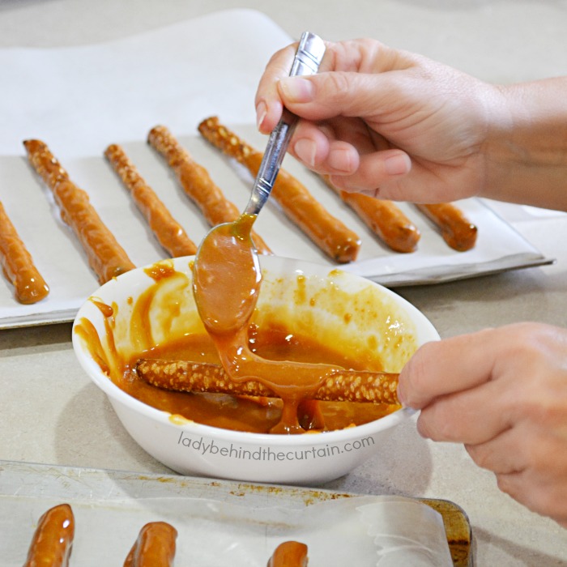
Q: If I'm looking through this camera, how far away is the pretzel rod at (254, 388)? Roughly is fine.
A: 57 centimeters.
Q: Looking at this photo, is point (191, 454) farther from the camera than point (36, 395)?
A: Nope.
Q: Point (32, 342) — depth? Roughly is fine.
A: 68 centimeters.
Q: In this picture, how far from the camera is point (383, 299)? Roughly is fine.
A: 62 centimeters.
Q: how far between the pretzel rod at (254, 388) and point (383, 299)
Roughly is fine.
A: 9 centimeters.
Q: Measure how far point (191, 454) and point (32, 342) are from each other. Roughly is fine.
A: 17 centimeters.
